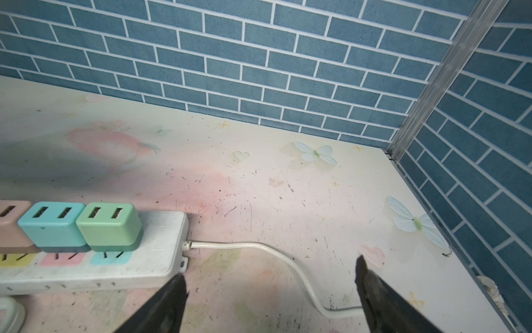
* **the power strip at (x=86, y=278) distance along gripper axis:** 2.3 inches
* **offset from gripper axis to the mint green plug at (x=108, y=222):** Left: 5.8 inches, down: 1.0 inches
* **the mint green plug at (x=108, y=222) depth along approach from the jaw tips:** 2.9 inches
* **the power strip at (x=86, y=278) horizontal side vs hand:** Left
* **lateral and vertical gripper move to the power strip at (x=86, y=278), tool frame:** Left: 6.9 inches, down: 2.9 inches
